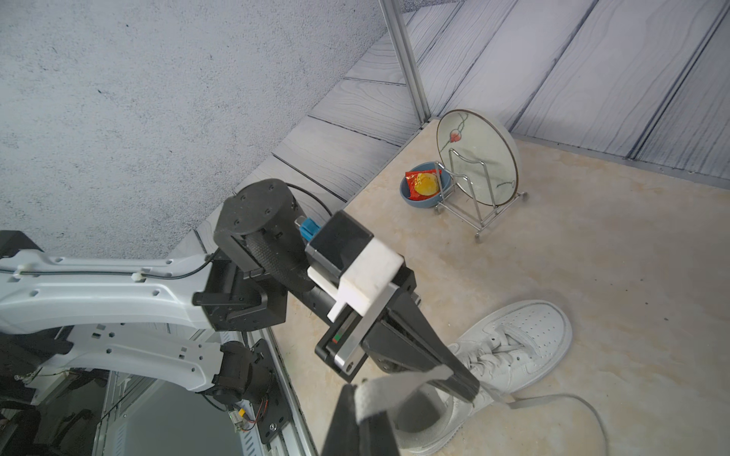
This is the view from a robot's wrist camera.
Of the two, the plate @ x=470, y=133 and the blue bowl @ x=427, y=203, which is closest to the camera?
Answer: the plate
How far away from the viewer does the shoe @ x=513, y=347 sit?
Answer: 0.316 metres
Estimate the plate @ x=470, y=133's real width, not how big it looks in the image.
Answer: 0.167 metres
